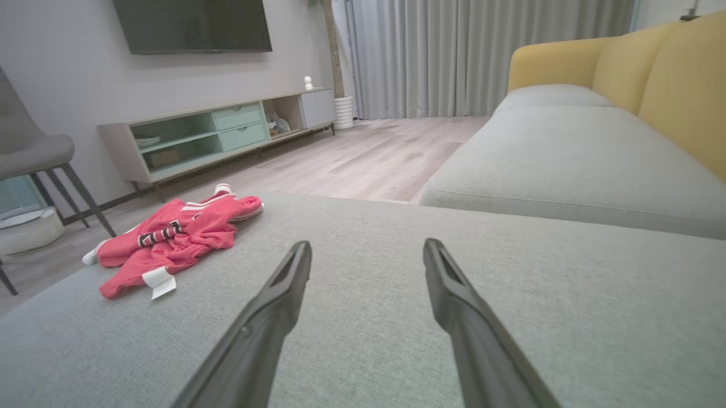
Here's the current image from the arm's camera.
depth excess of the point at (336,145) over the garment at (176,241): 2.28 meters
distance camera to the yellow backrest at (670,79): 0.87 meters
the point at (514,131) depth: 0.84 meters
